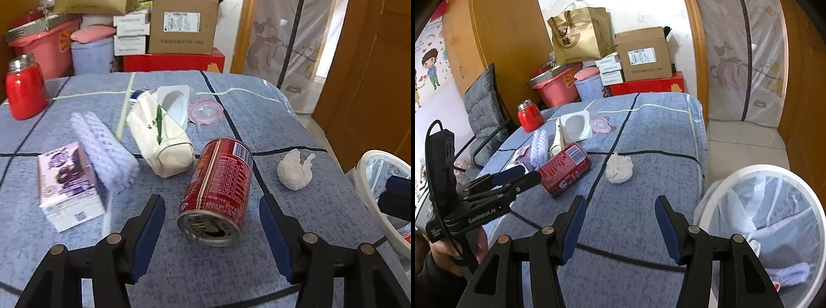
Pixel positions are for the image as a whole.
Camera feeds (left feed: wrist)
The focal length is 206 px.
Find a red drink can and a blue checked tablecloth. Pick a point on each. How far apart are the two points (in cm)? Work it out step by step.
Red drink can: pixel (217, 187), depth ≈ 14.4 cm
Blue checked tablecloth: pixel (280, 280), depth ≈ 13.2 cm
Offset in the image plane ≈ 9.3 cm
Depth offset = 14.4 - 13.2 = 1.2 cm
Total distance = √(offset in the image plane² + depth offset²) = √(9.3² + 1.2²) = 9.4 cm
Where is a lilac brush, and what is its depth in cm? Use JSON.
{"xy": [104, 142], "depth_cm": 18.1}
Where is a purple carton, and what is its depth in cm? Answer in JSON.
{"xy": [67, 187], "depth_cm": 12.8}
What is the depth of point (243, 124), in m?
0.30
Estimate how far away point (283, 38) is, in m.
1.15
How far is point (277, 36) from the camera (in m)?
1.14
